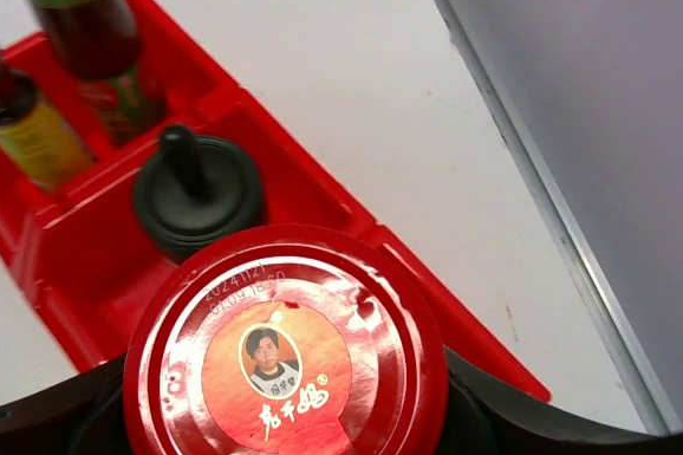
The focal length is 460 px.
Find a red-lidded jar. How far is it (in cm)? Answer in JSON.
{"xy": [286, 372], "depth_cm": 8.5}
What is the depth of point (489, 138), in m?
0.36
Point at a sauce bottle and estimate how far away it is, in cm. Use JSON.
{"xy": [92, 30], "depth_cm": 24.3}
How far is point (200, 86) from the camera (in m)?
0.30
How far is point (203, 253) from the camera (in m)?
0.10
